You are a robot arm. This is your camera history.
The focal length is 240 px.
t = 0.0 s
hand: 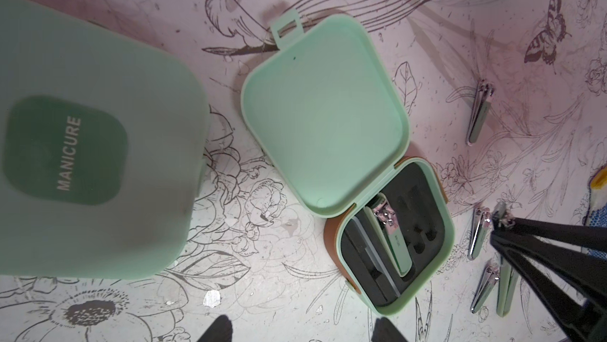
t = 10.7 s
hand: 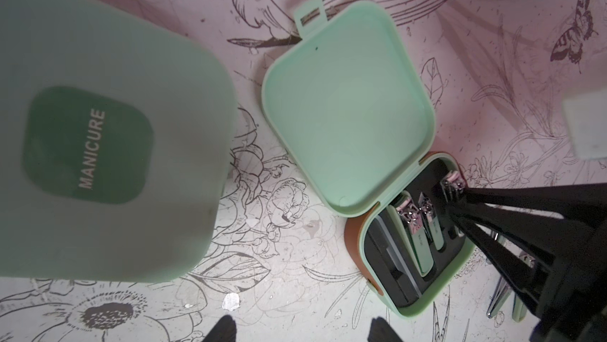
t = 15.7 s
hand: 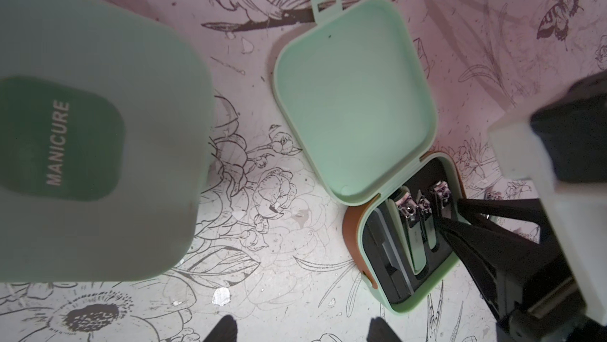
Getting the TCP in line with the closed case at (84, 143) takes 0.087 m left and 0.062 m up.
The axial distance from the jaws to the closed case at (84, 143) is 0.031 m.
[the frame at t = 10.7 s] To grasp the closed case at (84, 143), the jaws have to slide left.
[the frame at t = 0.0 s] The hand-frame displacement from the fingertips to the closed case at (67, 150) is 0.103 m left, 0.057 m up and 0.039 m forward.
